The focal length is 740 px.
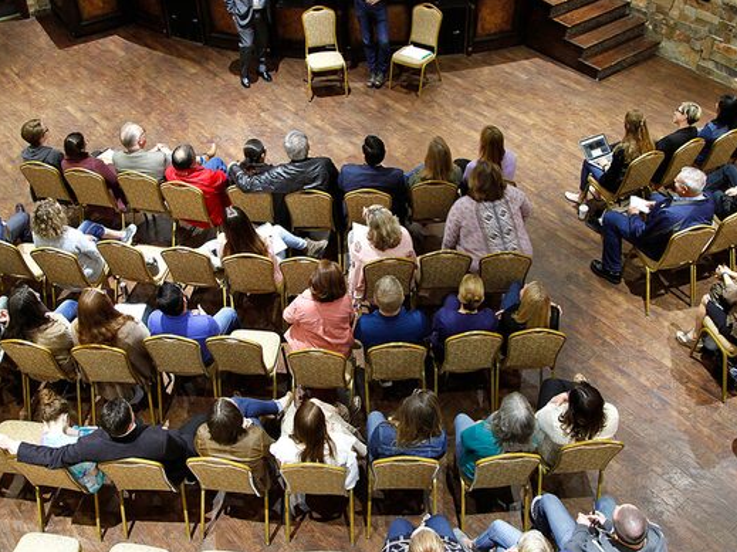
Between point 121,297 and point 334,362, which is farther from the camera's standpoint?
point 121,297

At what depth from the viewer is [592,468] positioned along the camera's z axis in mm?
4631

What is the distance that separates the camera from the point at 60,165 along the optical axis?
22.0 feet

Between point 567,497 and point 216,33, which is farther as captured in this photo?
point 216,33

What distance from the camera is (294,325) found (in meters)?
5.21

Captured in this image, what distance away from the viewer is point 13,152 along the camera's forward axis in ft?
26.8

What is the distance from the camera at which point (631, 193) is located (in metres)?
7.21

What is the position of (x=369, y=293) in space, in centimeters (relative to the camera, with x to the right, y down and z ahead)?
(1, 13, 573)

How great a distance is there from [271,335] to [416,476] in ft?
5.82

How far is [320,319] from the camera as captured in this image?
5.07m

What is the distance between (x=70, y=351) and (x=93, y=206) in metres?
2.20

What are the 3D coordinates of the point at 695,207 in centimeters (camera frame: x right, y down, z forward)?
(263, -55, 598)

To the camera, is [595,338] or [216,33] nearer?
[595,338]

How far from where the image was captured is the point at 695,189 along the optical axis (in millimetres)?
5991

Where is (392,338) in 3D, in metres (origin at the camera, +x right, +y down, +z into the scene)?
(0.17, 0.43, 5.15)

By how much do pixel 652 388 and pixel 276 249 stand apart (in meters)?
3.13

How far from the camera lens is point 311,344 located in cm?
517

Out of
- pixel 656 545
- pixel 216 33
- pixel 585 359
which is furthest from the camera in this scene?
pixel 216 33

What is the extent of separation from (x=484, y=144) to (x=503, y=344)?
188 cm

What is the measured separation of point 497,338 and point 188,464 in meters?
2.12

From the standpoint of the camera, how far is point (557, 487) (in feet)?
16.7

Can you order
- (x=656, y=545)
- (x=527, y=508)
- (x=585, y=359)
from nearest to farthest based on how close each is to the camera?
(x=656, y=545) → (x=527, y=508) → (x=585, y=359)

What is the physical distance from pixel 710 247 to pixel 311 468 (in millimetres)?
3988
